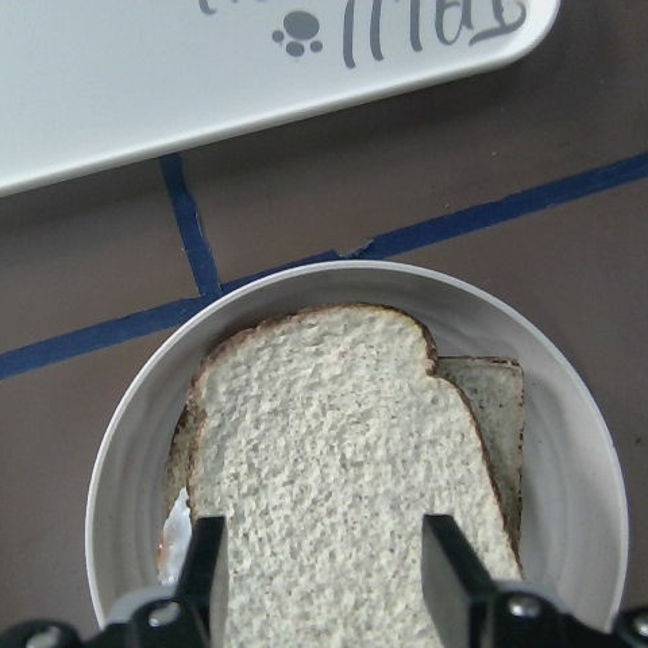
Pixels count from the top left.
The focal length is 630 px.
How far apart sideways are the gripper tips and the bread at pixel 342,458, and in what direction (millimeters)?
About 10 millimeters right.
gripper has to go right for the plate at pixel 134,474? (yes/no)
no
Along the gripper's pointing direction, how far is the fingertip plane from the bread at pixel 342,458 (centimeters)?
Around 5.4 centimeters to go.
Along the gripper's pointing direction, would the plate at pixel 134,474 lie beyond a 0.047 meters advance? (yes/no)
yes
